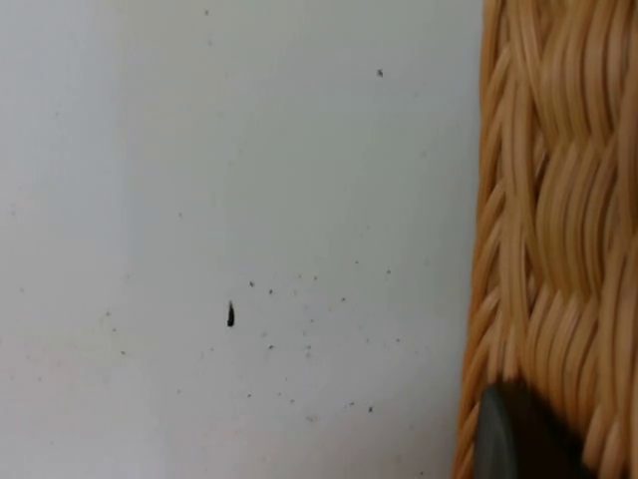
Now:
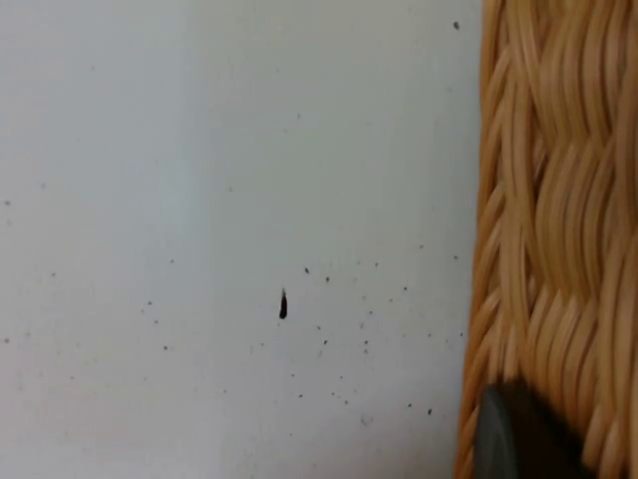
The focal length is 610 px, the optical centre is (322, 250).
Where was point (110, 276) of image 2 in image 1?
[70, 290]
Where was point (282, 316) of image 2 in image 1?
[230, 324]
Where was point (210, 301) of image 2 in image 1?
[162, 312]
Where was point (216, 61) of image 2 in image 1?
[167, 100]
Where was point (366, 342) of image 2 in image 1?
[309, 347]
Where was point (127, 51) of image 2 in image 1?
[86, 92]
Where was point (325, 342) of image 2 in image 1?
[271, 347]
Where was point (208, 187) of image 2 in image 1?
[160, 210]
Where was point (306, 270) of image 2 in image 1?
[251, 284]
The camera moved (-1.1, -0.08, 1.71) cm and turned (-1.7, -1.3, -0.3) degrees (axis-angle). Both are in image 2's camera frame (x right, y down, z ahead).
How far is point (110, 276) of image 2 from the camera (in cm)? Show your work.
Same point in image 1: (70, 290)
Lens distortion: small
Corrected for the turn = (70, 290) rotated by (1.7, 1.3, 0.3) degrees = (86, 270)
Shift in x = 86 - 110 = -24 px
Pixels from centre = 86 - 322 = -236 px
Depth = (focal length * move right - pixels from centre * move ahead) / shift = (610 * (-1.1) - (-236) * 1.71) / (-24) = (-671 - (-403.56)) / (-24) = -267.44 / (-24) = 11.1 cm
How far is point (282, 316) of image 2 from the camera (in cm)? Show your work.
Same point in image 1: (230, 324)
Lens distortion: small
Corrected for the turn = (230, 324) rotated by (1.7, 1.3, 0.3) degrees = (244, 305)
Shift in x = 244 - 282 = -38 px
Pixels from centre = 244 - 322 = -78 px
Depth = (focal length * move right - pixels from centre * move ahead) / shift = (610 * (-1.1) - (-78) * 1.71) / (-38) = (-671 - (-133.38)) / (-38) = -537.62 / (-38) = 14.1 cm
